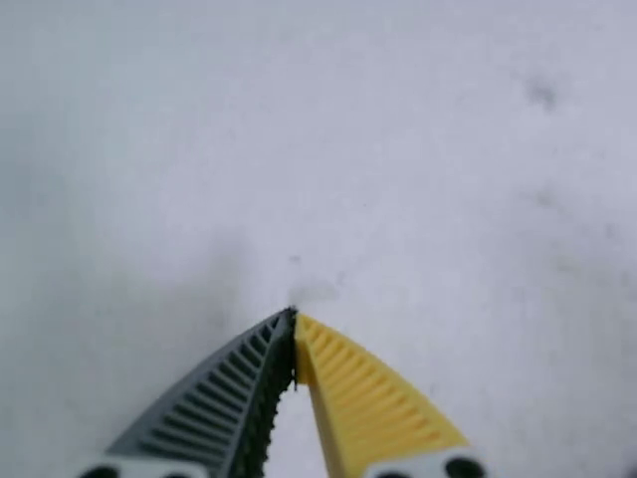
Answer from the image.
Operator: Find the depth of pixel (x=625, y=61). A rough figure will do.
Robot: 8 inches.
Operator: Please determine how far apart pixel (x=162, y=375) and pixel (x=512, y=265) are. A rough figure will do.
Robot: 5 inches.
Operator: What's the range from the camera to pixel (x=147, y=85)? A rough figure will do.
Robot: 7 inches.
Operator: Please estimate how far pixel (x=94, y=95) lies from pixel (x=625, y=61). A rough figure will do.
Robot: 9 inches.
Operator: Does the camera see pixel (x=162, y=375) from a shorter distance than pixel (x=94, y=95)?
Robot: Yes.
Operator: More than 2.8 inches between the camera and pixel (x=512, y=265)?
Robot: Yes.
